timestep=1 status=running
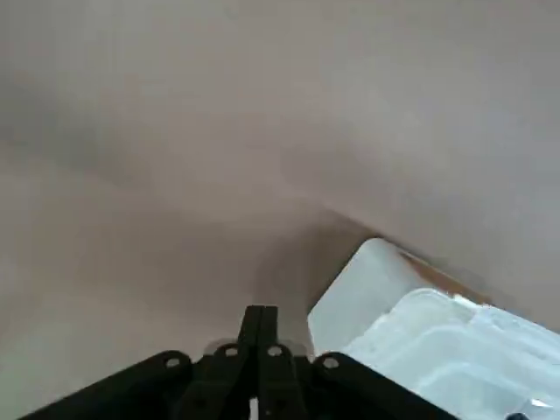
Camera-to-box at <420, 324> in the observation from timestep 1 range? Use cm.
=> Roughly 25.6 cm
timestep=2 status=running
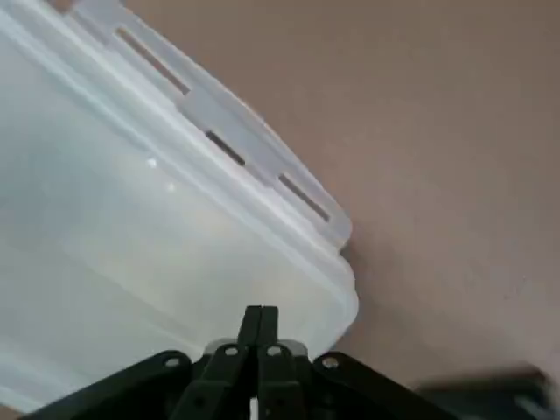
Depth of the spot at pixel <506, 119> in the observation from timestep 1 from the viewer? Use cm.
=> Roughly 33.2 cm
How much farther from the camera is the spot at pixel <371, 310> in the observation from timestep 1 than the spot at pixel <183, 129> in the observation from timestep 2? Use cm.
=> 14.4 cm
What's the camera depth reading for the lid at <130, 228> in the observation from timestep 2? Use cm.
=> Roughly 26.2 cm
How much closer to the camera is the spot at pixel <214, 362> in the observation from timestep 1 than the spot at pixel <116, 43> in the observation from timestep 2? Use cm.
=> 3.7 cm
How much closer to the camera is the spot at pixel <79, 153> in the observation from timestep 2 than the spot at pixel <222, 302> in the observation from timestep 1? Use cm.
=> 15.0 cm
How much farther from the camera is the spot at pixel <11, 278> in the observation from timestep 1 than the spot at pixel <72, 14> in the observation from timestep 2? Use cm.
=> 19.0 cm
